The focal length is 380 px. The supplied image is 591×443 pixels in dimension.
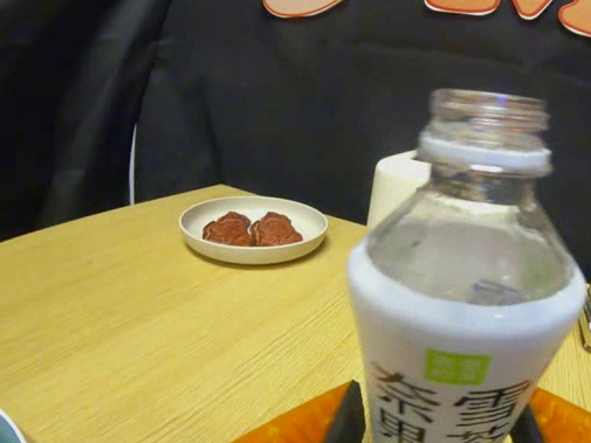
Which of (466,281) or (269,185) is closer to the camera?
(466,281)

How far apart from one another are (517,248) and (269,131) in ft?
2.289

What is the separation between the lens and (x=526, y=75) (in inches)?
15.71

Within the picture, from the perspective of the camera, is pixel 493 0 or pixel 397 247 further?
pixel 493 0

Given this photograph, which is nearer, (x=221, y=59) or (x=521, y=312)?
(x=521, y=312)

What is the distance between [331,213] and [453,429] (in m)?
0.607

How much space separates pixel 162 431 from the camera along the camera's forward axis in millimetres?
201

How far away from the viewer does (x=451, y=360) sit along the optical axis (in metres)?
0.069

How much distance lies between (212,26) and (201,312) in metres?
0.763

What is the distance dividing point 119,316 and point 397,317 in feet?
1.067

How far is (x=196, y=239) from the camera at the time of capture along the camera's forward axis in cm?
43.9

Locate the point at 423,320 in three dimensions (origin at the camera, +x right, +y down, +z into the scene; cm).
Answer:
(2.4, 2.2, 6.9)

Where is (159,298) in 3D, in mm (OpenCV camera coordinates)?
(-139, 82, 358)

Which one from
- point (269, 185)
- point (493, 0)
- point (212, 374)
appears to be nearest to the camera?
point (212, 374)

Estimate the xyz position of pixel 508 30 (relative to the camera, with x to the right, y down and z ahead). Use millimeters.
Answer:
(256, -303, 398)

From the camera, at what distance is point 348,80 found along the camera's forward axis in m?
0.585

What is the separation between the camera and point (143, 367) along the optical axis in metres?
0.260

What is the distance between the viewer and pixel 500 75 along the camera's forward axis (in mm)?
422

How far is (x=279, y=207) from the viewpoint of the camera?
0.577m

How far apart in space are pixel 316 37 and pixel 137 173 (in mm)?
689

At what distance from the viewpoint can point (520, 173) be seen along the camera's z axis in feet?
0.226

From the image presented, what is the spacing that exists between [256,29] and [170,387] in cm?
72.9

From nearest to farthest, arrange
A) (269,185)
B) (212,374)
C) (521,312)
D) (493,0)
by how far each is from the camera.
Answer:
(521,312) < (212,374) < (493,0) < (269,185)
